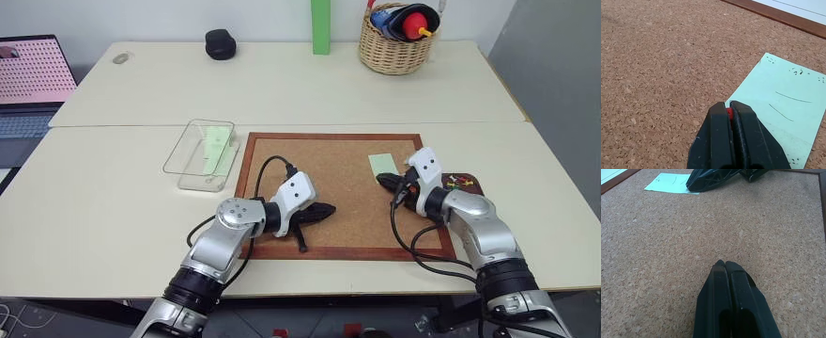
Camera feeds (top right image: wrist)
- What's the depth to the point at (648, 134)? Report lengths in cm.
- 9.9 centimetres.
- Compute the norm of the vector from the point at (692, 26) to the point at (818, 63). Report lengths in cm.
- 10.9 centimetres.
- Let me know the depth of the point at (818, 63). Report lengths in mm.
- 136 millimetres.
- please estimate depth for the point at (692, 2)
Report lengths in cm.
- 20.8 centimetres.
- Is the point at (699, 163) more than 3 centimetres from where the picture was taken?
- Yes.
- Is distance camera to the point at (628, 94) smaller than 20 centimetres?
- Yes.
